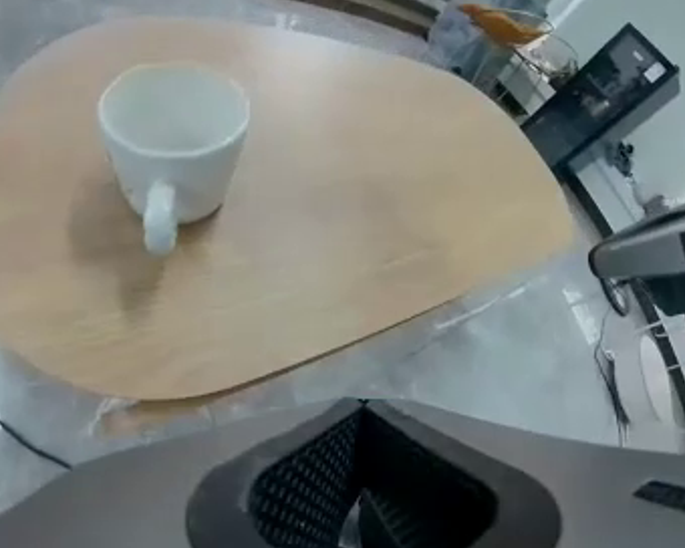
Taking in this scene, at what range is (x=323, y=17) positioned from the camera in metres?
1.664

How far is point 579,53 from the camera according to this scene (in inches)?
71.06

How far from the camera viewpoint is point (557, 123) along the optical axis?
58.06 inches

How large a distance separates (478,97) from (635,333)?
6.577 feet

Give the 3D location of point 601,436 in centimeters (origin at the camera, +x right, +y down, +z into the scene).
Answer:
(114.0, 77.5, 101.2)

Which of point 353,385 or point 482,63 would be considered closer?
point 353,385

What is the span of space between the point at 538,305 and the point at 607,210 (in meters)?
1.458

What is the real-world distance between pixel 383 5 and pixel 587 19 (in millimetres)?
1886

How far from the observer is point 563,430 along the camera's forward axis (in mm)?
960

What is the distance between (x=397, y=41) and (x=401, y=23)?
382mm

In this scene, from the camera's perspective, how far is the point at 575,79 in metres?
1.292

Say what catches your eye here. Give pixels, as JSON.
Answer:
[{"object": "table", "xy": [341, 234]}, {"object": "cup", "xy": [176, 142]}]

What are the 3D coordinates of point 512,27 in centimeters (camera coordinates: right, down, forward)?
(106.7, -156.8, 136.7)

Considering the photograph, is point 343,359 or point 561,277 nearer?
point 343,359

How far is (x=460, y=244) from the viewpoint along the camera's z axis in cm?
40.2

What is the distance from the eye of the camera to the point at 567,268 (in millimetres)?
1461

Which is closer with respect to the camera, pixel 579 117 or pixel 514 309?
pixel 514 309

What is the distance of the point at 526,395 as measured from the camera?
0.968m
